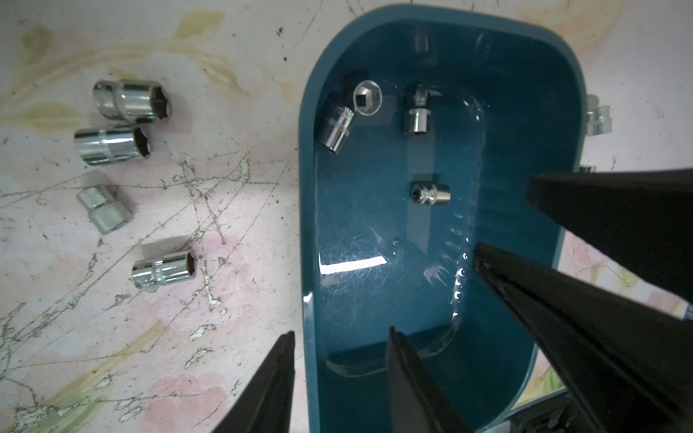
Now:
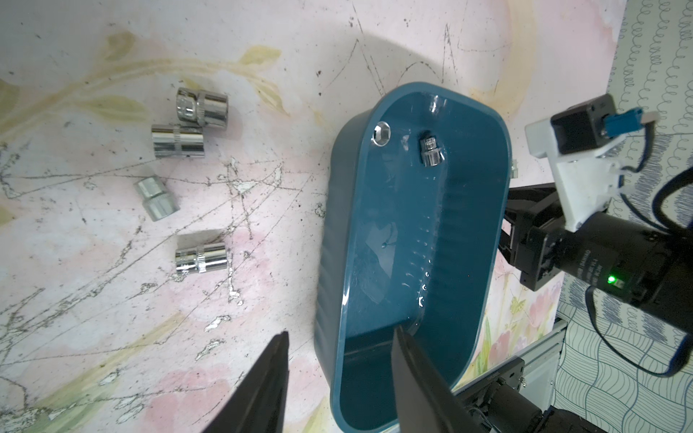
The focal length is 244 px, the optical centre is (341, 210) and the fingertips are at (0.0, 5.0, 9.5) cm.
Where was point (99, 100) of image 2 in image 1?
[29, 110]
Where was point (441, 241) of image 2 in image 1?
[479, 231]
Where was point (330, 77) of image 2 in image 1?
[297, 33]
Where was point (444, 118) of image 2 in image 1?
[469, 57]
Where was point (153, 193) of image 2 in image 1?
[96, 204]
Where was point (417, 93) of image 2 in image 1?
[391, 21]
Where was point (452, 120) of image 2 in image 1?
[484, 58]
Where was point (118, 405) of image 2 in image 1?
[118, 406]
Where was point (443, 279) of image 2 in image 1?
[483, 279]
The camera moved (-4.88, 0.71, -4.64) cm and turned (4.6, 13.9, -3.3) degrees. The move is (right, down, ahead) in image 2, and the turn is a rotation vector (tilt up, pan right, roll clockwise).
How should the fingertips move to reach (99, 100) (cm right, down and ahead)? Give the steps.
Same point in image 1: (29, 110)
Lens distortion: small
Corrected for the turn = (29, 110) rotated by (-4.6, -13.9, 3.3) degrees = (-169, 63)
Parallax in x = -169 - 99 = -268 px
Pixels from centre = -169 - 341 = -510 px
Depth = (focal length · move right - pixels from centre · move ahead) / parallax = (244 · (-4.88) - (-510) · (-4.64)) / (-268) = (-1190.72 - 2366.4) / (-268) = -3557.12 / (-268) = 13.3 cm
Right of the camera ≈ -13.3 cm
Down from the camera ≈ -5.7 cm
Offset = (right, down, depth) - fingertips = (-13.3, -5.7, 13.3) - (0.0, 5.0, 9.5) = (-13.3, -10.7, 3.8) cm
Is that point where the fingertips would close? no
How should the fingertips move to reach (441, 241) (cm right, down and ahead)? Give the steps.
Same point in image 1: (479, 231)
Lens distortion: small
Corrected for the turn = (479, 231) rotated by (-4.6, -13.9, 3.3) degrees = (408, 254)
Parallax in x = 408 - 441 = -33 px
Pixels from centre = 408 - 341 = 67 px
Depth = (focal length · move right - pixels from centre · move ahead) / parallax = (244 · (-4.88) - 67 · (-4.64)) / (-33) = (-1190.72 - (-310.88)) / (-33) = -879.84 / (-33) = 26.7 cm
Right of the camera ≈ 10.9 cm
Down from the camera ≈ 3.1 cm
Offset = (right, down, depth) - fingertips = (10.9, 3.1, 26.7) - (0.0, 5.0, 9.5) = (10.9, -1.9, 17.2) cm
Is that point where the fingertips would close? no
